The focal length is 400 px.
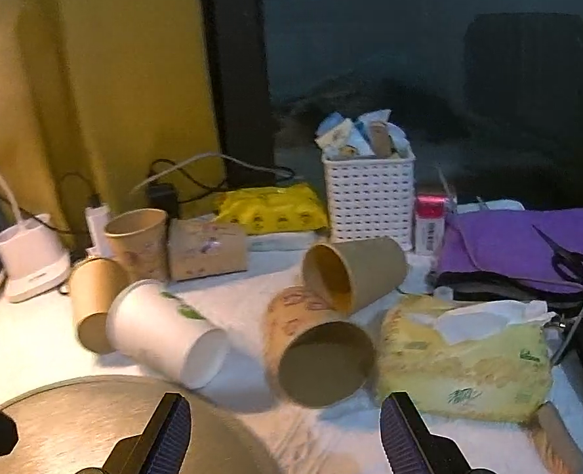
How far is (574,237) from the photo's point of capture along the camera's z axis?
38.3cm

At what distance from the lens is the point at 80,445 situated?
9.52 inches

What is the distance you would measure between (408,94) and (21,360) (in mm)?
628

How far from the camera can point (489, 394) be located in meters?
0.23

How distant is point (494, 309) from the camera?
0.25m

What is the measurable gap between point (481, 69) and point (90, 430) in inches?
28.92

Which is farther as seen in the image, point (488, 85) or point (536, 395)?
point (488, 85)

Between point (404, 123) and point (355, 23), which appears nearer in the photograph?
point (355, 23)

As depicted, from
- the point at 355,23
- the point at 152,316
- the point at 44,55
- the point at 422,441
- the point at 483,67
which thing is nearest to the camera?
the point at 422,441

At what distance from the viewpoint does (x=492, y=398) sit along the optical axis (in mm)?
225

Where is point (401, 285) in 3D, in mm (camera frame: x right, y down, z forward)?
(114, 48, 406)

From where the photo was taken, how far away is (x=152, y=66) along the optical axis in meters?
0.44

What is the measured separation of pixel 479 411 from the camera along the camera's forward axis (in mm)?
231

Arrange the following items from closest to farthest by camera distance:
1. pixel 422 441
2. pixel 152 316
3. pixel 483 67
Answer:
1. pixel 422 441
2. pixel 152 316
3. pixel 483 67

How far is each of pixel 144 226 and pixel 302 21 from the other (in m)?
0.35

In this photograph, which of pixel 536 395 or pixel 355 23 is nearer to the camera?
pixel 536 395

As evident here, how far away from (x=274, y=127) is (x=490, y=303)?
1.320 ft

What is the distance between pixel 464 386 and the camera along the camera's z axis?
23.1 cm

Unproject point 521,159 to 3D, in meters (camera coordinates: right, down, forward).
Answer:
(0.448, -0.165, 0.694)

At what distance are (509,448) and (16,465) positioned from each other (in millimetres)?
362

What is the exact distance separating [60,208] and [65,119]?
0.12 metres

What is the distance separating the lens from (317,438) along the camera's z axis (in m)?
0.25

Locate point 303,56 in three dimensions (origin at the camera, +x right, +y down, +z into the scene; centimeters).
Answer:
(1.7, -25.5, 53.0)
